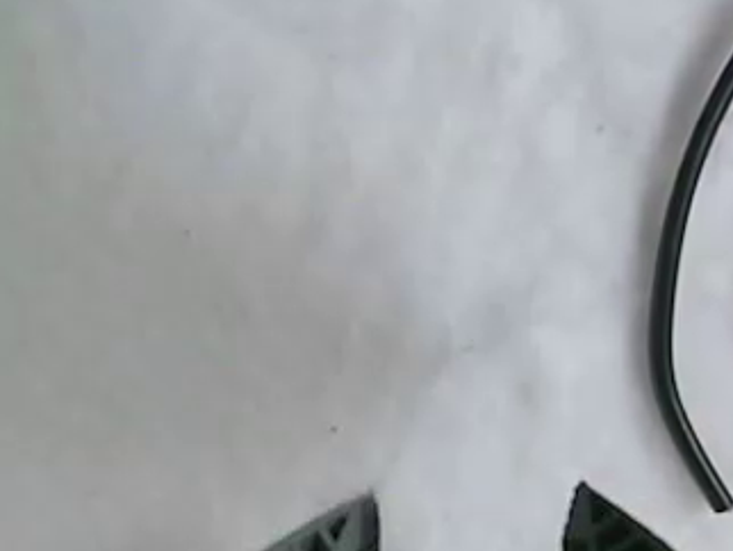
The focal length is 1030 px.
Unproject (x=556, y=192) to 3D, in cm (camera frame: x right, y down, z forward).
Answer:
(2.9, -1.3, 15.6)

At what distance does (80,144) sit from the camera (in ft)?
0.552

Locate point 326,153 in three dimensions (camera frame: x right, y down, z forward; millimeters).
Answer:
(-6, -19, 162)

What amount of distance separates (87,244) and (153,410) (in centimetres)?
2.8

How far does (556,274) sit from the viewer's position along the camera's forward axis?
0.155 m

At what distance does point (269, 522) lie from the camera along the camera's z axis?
6.39 inches

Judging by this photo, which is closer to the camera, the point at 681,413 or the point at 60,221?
the point at 681,413

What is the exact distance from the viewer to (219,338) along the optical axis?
16.4 centimetres

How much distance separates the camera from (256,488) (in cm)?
16.3

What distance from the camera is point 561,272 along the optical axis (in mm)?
155

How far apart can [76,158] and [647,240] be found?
0.090 metres

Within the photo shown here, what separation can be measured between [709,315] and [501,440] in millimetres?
37

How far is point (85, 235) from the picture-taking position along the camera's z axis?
0.168m

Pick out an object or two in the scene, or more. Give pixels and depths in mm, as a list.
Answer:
- cloth (53,181): 169 mm

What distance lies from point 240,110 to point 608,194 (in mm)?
59

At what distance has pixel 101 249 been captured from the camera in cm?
16.8
